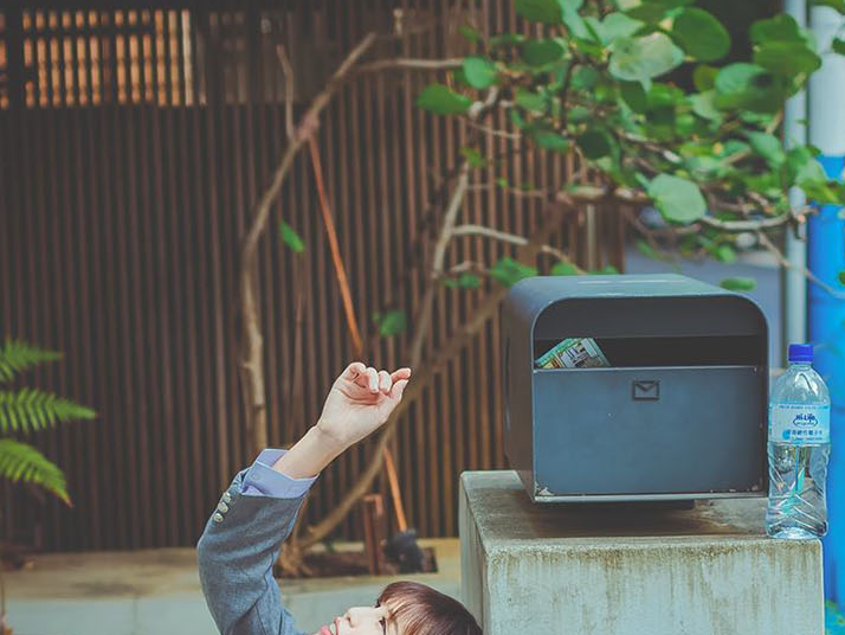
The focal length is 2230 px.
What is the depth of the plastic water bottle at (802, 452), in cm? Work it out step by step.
Endpoints: (802, 343), (797, 538)
True span ≈ 32.3 cm
Apparent span = √((802 - 797)² + (538 - 343)²) = 195 px
Distance = focal length × true span / apparent span = 2230 × 32.3 / 195 = 369.4 cm
